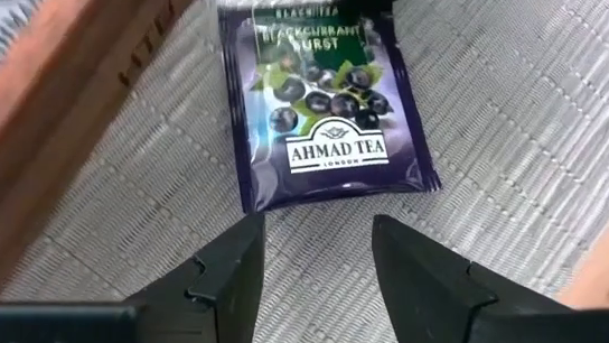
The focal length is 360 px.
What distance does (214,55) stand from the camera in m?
0.130

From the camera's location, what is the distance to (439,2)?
0.145m

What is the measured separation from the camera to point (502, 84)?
146mm

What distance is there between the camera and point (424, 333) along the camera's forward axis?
7.7cm

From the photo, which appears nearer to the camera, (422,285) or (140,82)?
(422,285)

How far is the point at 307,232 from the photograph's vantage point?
130mm

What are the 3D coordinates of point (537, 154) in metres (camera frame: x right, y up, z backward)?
(0.093, 0.007, -0.147)

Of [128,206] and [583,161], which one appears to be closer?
[128,206]

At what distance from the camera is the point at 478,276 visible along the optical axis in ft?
0.230

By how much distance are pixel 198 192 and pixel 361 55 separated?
0.079 metres

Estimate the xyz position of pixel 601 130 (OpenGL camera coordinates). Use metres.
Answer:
(0.123, 0.017, -0.152)

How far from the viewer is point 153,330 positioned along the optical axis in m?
0.035

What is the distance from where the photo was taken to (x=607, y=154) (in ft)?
0.497

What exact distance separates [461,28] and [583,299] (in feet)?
0.386

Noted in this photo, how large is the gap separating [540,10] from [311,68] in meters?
0.101

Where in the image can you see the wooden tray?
(56, 87)

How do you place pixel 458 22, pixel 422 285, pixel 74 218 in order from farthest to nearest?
1. pixel 458 22
2. pixel 74 218
3. pixel 422 285
